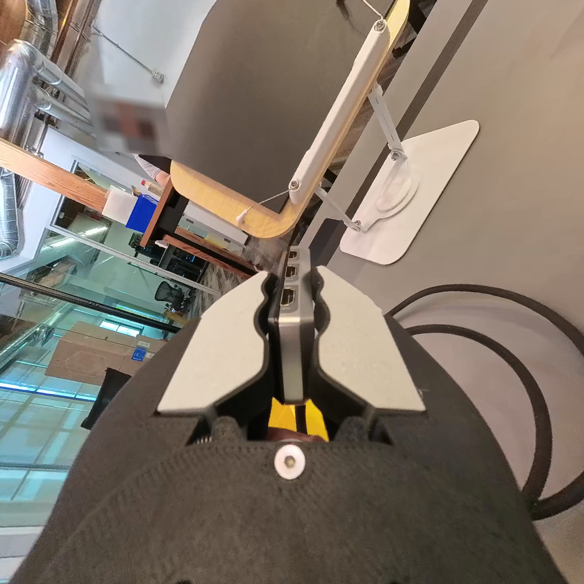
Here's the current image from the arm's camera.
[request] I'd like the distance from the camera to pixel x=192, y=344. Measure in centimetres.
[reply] About 8.1 centimetres.
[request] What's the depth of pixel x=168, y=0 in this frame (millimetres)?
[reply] About 3237 millimetres.
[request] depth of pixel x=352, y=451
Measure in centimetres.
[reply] About 5.1 centimetres.
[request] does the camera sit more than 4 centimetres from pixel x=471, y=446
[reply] Yep.
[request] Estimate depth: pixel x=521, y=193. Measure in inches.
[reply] About 9.9 inches.
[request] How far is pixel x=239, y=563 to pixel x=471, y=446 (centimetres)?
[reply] About 5.2 centimetres.
